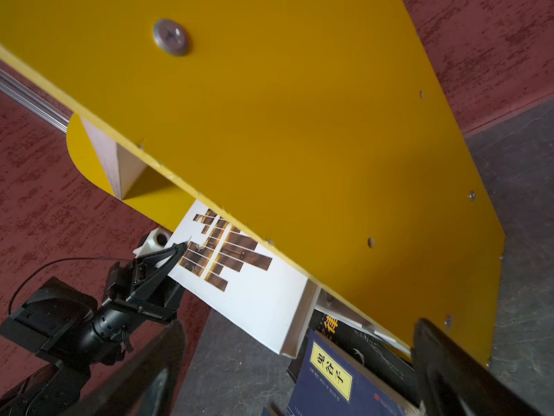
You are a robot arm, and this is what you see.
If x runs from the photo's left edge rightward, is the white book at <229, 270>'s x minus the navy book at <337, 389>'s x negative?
yes
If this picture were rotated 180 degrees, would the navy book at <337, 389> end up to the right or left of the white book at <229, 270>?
left
